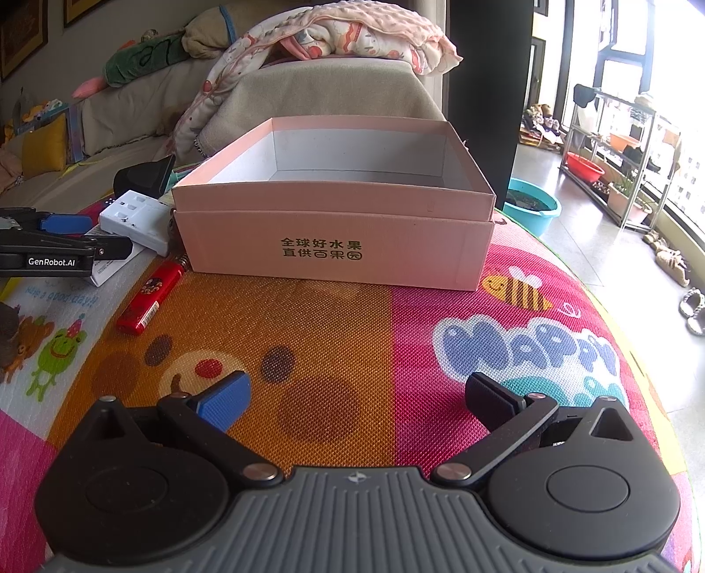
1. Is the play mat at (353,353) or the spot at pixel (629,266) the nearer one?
The play mat at (353,353) is closer.
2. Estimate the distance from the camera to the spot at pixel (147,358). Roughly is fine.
16 cm.
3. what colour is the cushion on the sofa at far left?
The cushion is yellow.
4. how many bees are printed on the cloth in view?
Just one
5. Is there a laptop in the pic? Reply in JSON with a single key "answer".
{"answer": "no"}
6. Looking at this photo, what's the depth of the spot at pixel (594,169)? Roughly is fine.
Around 179 cm.
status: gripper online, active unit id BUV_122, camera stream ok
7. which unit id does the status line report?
The active unit id is BUV_122.
